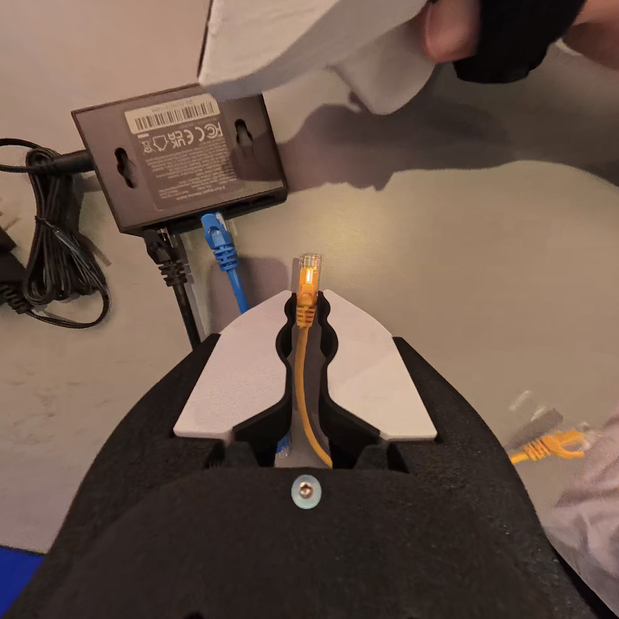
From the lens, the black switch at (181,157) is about 12.0cm away.
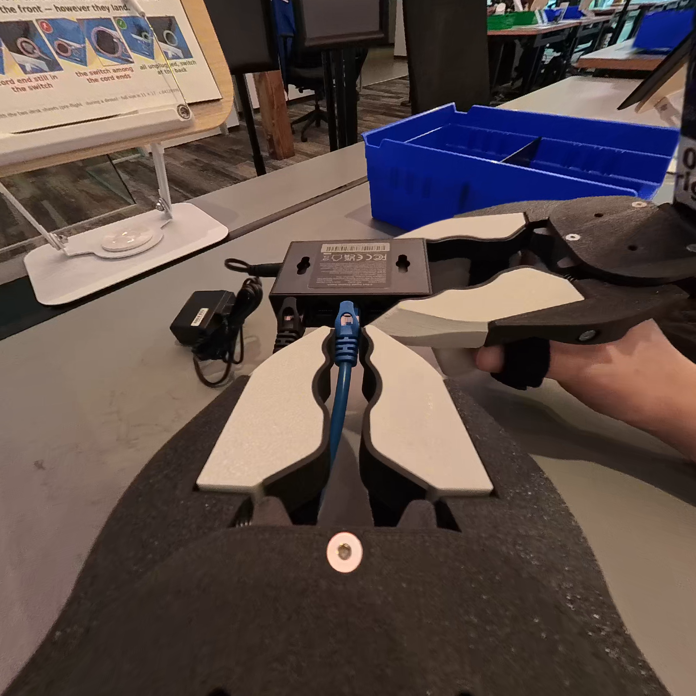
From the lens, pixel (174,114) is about 28.3cm away.
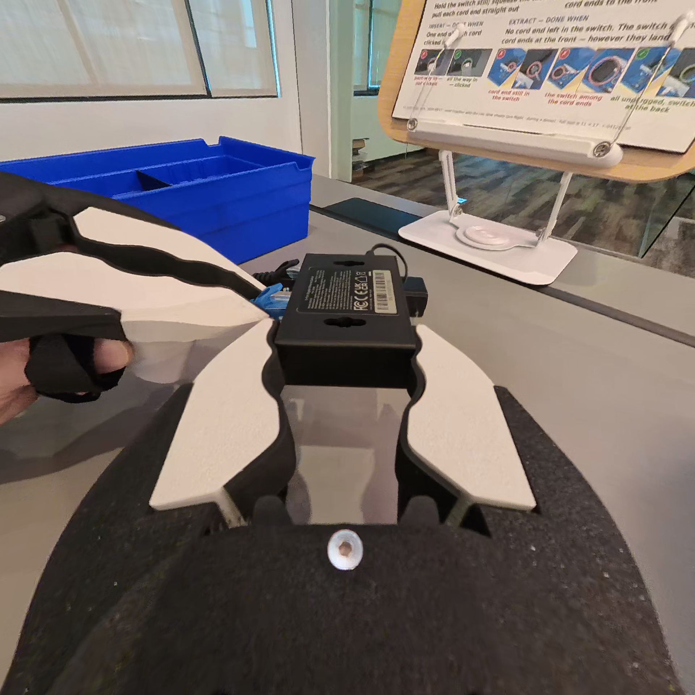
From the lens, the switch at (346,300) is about 12.9cm away.
